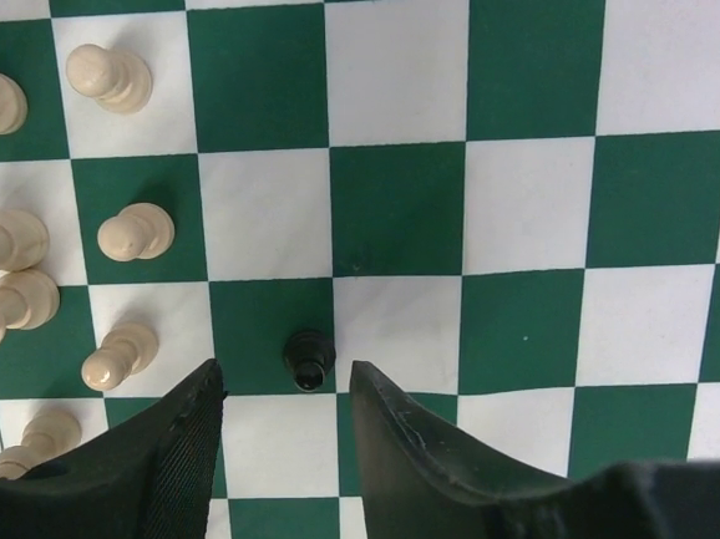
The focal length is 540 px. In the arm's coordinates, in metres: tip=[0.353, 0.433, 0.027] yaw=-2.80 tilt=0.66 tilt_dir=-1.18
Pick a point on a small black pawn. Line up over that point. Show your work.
Small black pawn: at (309, 354)
Where the gripper would land: (288, 363)
Offset right in the image ≈ 0.005 m
Offset up in the image ≈ 0.002 m
Image right, in the arm's axes = (cos(yaw), sin(yaw)) = (cos(-2.80), sin(-2.80)) = (-0.942, -0.335)
Image up, in the arm's axes = (-sin(yaw), cos(yaw)) = (0.335, -0.942)
Move = offset right × image right + offset up × image up = 0.005 × (-0.942, -0.335) + 0.002 × (0.335, -0.942) = (-0.004, -0.004) m
New position = tip + move = (0.353, 0.433) + (-0.004, -0.004) = (0.349, 0.429) m
Distance to move = √((-0.004)² + (-0.004)²) = 0.006 m
Already lined up (within 0.02 m)? 0.006 < 0.02, so yes
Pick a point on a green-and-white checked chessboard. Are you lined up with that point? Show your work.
Green-and-white checked chessboard: at (477, 183)
Where the gripper would land: (288, 363)
Offset right in the image ≈ 0.053 m
Offset up in the image ≈ 0.050 m
Image right, in the arm's axes = (cos(yaw), sin(yaw)) = (cos(-2.80), sin(-2.80)) = (-0.942, -0.335)
Image up, in the arm's axes = (-sin(yaw), cos(yaw)) = (0.335, -0.942)
Move = offset right × image right + offset up × image up = 0.053 × (-0.942, -0.335) + 0.050 × (0.335, -0.942) = (-0.033, -0.065) m
New position = tip + move = (0.353, 0.433) + (-0.033, -0.065) = (0.320, 0.368) m
Distance to move = √((-0.033)² + (-0.065)²) = 0.073 m
Lined up (within 0.02 m)? 0.073 ≥ 0.02, so no
